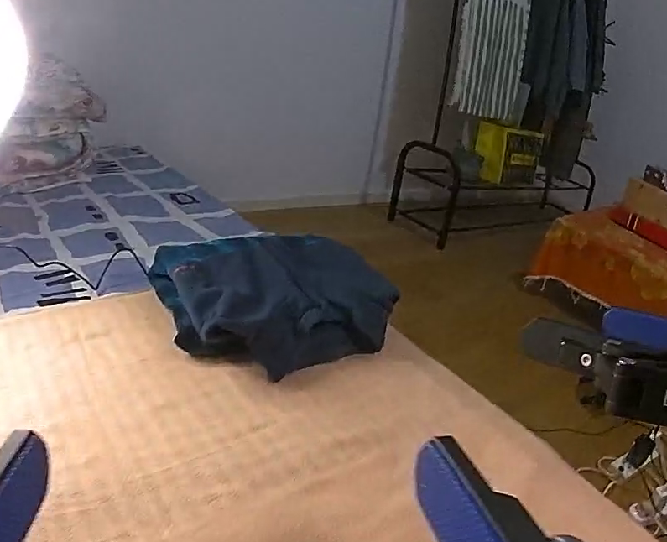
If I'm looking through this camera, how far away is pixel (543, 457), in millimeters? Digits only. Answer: 621
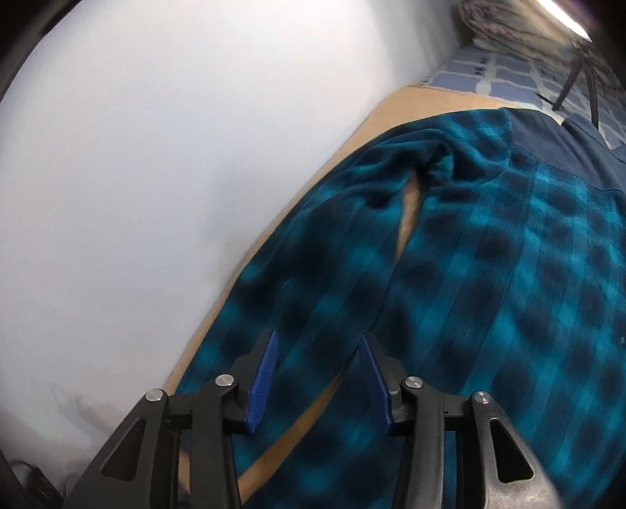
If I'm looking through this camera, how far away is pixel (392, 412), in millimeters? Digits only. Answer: 61
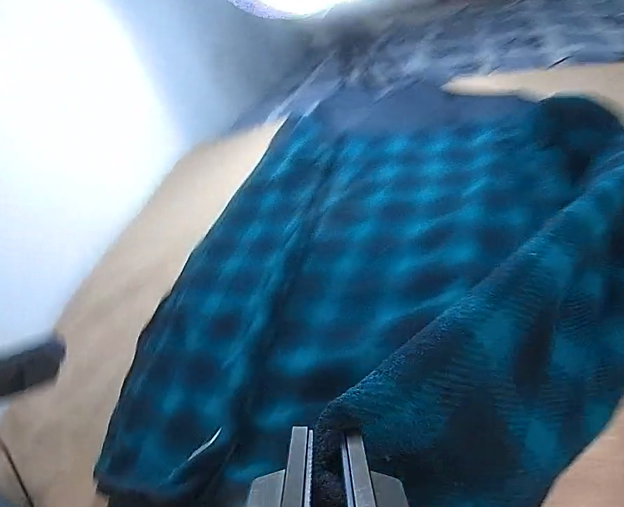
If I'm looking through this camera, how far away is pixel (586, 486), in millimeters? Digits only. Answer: 185
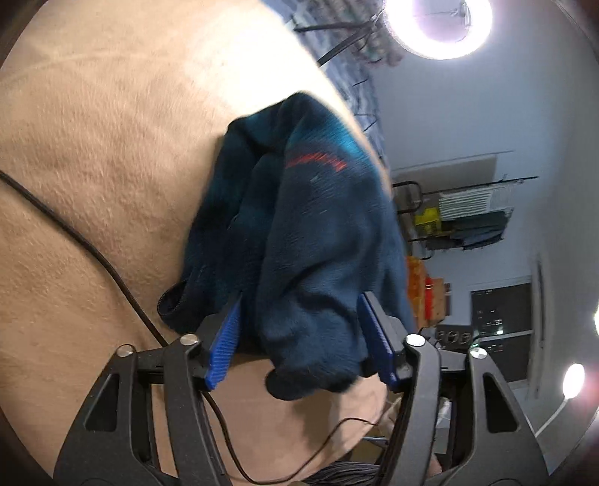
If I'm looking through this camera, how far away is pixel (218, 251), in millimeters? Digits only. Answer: 144
